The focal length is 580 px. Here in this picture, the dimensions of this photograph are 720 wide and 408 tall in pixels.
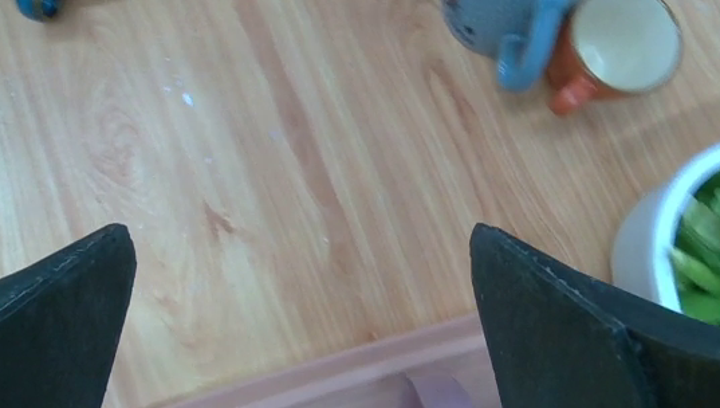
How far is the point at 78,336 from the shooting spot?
4.35 inches

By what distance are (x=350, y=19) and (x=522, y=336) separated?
275mm

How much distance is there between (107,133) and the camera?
1.044ft

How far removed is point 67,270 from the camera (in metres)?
0.105

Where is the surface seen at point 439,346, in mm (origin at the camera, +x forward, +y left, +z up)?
(308, -40, -74)

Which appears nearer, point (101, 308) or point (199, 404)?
point (101, 308)

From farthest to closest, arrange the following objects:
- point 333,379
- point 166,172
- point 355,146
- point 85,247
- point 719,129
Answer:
point 719,129
point 355,146
point 166,172
point 333,379
point 85,247

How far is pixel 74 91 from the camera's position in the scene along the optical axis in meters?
0.316

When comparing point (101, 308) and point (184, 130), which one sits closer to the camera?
point (101, 308)

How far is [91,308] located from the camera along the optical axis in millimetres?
117

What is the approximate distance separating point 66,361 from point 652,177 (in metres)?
0.368

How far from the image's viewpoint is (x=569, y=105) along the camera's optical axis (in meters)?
0.324

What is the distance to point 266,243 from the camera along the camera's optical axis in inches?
13.04

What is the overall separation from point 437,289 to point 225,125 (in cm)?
15.8

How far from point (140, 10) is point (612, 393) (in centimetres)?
32.6

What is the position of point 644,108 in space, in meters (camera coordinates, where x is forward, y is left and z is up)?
(0.384, -0.182, 0.062)

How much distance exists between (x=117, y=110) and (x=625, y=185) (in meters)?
0.315

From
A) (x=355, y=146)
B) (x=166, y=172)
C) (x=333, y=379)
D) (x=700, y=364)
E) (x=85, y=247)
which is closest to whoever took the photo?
(x=700, y=364)

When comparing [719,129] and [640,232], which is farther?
[719,129]

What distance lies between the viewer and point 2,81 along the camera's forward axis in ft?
1.013

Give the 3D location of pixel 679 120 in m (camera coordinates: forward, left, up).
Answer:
(0.388, -0.205, 0.055)

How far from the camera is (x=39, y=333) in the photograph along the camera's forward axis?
3.70 inches

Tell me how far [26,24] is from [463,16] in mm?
259
